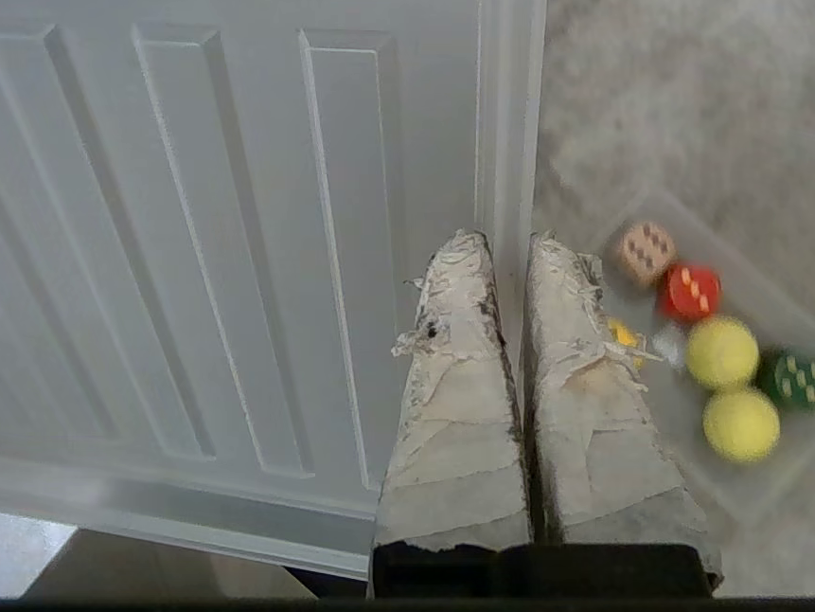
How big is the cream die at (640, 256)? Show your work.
Actual span ≈ 5.4 cm
Edge pixels: (625, 272), (666, 231)
Span in the image = √((666 − 625)² + (272 − 231)²) = 58 px
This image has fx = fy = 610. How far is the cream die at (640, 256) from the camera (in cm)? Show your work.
Distance from the camera = focal length × actual span / span in the image = 610 × 5.4 / 58 = 56.8 cm
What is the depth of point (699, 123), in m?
0.65
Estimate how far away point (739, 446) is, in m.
0.54
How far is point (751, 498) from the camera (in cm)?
55.2
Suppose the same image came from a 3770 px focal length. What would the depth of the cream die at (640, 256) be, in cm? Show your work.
Distance from the camera = focal length × actual span / span in the image = 3770 × 5.4 / 58 = 351.0 cm
